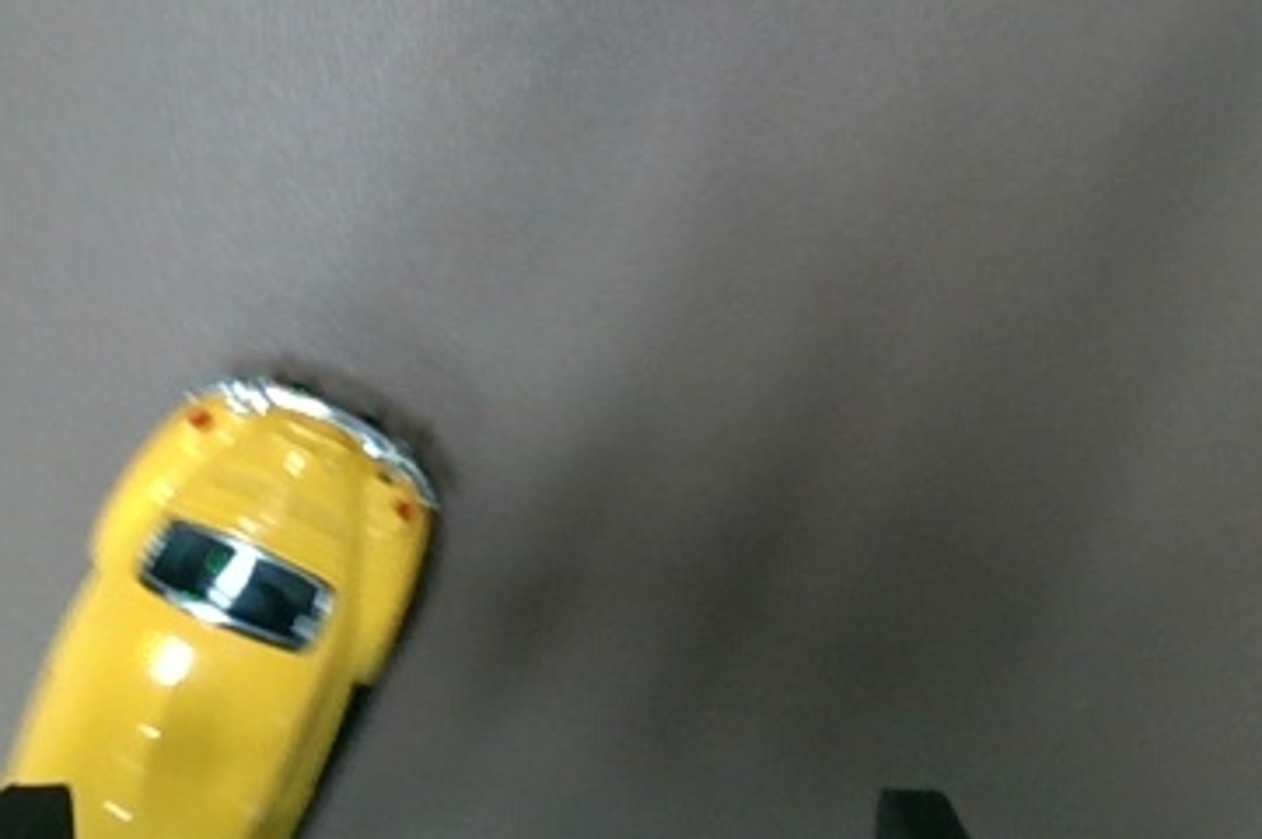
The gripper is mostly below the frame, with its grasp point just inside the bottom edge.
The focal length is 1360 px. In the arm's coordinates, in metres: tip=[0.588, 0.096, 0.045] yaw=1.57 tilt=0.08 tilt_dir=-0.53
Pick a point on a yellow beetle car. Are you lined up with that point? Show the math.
Yellow beetle car: at (263, 529)
Where the gripper would land: (515, 646)
Error right in the image: about -0.031 m
Error up in the image: about 0.029 m
Image right, in the arm's axes = (cos(yaw), sin(yaw)) = (cos(1.57), sin(1.57)) = (0.001, 1.000)
Image up, in the arm's axes = (-sin(yaw), cos(yaw)) = (-1.000, 0.001)
Move = error right * image right + error up * image up = -0.031 * (0.001, 1.000) + 0.029 * (-1.000, 0.001) = (-0.029, -0.031) m
Target = tip + move = (0.588, 0.096) + (-0.029, -0.031) = (0.559, 0.065) m
Distance to move = sqrt((-0.029)^2 + (-0.031)^2) = 0.042 m
Lined up (within 0.02 m)? 0.042 >= 0.02, so no
